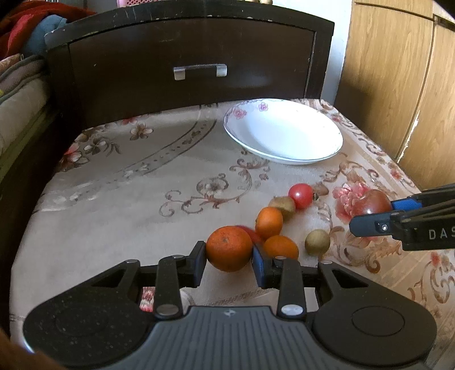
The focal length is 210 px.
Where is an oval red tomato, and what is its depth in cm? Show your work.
Pixel: (301, 193)
Edges: (295, 184), (309, 205)
Size in pixels = √((309 − 295)² + (205 − 184)²) = 25 px
True size ≈ 2.8 cm
Distance = focal length × true size / size in pixels = 210 × 2.8 / 25 = 23.5 cm
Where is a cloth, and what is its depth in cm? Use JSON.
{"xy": [146, 186], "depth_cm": 24.7}
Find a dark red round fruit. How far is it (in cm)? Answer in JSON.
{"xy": [375, 201], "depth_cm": 15.3}
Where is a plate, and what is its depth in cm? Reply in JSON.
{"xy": [283, 131], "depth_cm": 33.2}
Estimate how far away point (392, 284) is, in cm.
16.2
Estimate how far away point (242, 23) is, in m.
0.273
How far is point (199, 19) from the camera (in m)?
0.253
